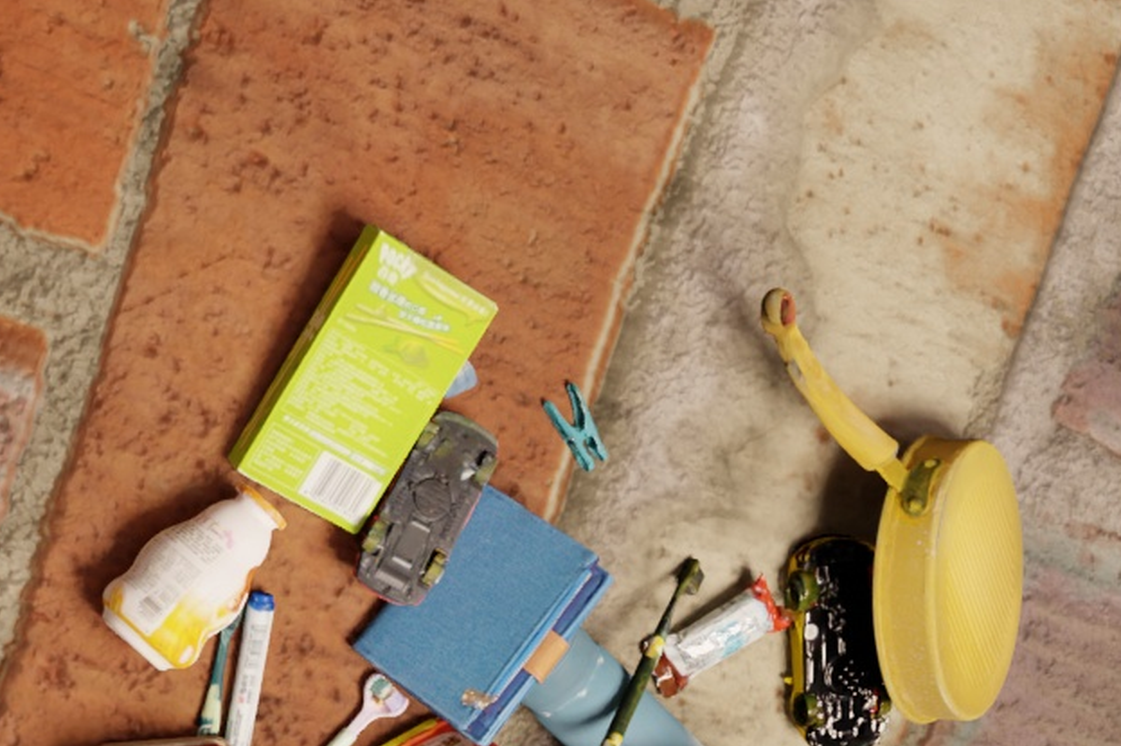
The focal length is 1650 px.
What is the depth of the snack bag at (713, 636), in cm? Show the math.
Opposite edges: (653, 683), (782, 605)
Actual size ≈ 10.0 cm
Apparent size = √((782 − 653)² + (683 − 605)²) = 151 px
Distance from the camera = focal length × actual size ÷ apparent size = 1650 × 10.0 ÷ 151 = 109.3 cm
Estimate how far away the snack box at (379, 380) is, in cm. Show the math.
Opposite edges: (435, 263), (292, 502)
Actual size ≈ 15.8 cm
Apparent size = √((435 − 292)² + (502 − 263)²) = 279 px
Distance from the camera = focal length × actual size ÷ apparent size = 1650 × 15.8 ÷ 279 = 93.4 cm
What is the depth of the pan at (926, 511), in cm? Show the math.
Opposite edges: (781, 289), (929, 724)
Actual size ≈ 30.0 cm
Apparent size = √((929 − 781)² + (724 − 289)²) = 459 px
Distance from the camera = focal length × actual size ÷ apparent size = 1650 × 30.0 ÷ 459 = 107.8 cm
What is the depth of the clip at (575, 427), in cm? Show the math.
Opposite edges: (563, 386), (605, 461)
Actual size ≈ 5.4 cm
Apparent size = √((605 − 563)² + (461 − 386)²) = 86 px
Distance from the camera = focal length × actual size ÷ apparent size = 1650 × 5.4 ÷ 86 = 103.6 cm
